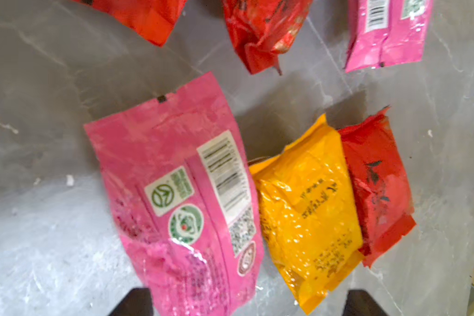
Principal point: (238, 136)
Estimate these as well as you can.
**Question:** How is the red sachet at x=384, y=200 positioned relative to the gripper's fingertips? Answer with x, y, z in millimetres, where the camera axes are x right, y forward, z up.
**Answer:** (94, 111, 8)

